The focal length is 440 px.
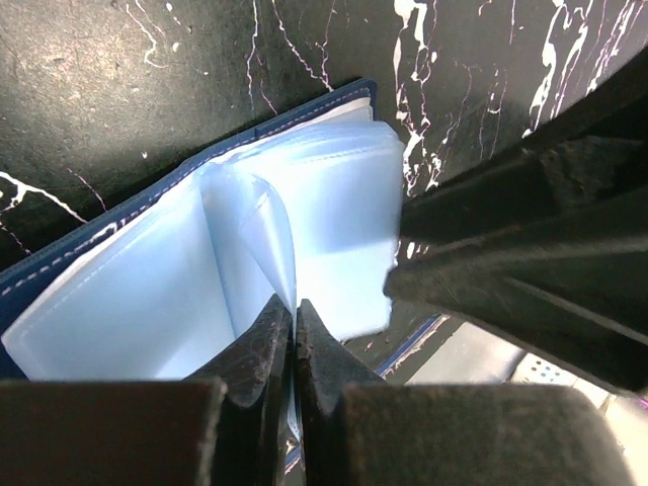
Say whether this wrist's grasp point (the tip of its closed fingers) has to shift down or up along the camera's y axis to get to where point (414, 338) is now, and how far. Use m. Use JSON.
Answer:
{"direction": "down", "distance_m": 0.055}

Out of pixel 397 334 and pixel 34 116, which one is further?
pixel 397 334

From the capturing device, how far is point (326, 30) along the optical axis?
145mm

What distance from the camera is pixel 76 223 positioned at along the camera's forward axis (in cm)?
11.2

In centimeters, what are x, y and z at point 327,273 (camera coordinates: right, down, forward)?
(0.1, 1.1, 16.0)

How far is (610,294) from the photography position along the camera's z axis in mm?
123

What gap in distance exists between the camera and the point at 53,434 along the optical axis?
30 millimetres

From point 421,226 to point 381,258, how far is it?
1.9 cm

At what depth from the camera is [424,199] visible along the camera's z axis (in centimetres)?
15.5

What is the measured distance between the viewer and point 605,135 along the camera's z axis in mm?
129

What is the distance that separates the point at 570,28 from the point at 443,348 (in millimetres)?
269

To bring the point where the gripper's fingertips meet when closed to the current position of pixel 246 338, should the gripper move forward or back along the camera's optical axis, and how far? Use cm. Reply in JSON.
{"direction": "back", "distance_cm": 5.0}

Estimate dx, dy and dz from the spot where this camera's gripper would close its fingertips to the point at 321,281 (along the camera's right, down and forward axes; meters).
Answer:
(0.010, -0.005, 0.012)

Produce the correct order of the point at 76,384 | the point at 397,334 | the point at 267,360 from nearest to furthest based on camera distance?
the point at 76,384 → the point at 267,360 → the point at 397,334

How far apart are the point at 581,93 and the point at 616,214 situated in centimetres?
30.7

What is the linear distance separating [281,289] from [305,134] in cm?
5.1

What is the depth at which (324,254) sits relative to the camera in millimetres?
155

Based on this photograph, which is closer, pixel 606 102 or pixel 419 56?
pixel 606 102

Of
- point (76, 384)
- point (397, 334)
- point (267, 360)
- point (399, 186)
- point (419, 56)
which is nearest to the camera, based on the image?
point (76, 384)

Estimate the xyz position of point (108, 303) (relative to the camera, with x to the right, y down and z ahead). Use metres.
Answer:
(-0.062, 0.017, 0.122)

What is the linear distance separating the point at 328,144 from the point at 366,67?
4.5cm

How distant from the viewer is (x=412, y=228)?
162 mm

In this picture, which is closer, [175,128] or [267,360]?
[267,360]

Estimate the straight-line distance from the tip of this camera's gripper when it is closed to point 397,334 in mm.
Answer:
185

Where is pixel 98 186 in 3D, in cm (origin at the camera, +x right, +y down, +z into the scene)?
(-6.0, -1.5, 11.3)

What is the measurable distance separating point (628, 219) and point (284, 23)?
0.105 m

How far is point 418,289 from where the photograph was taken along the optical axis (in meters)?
0.139
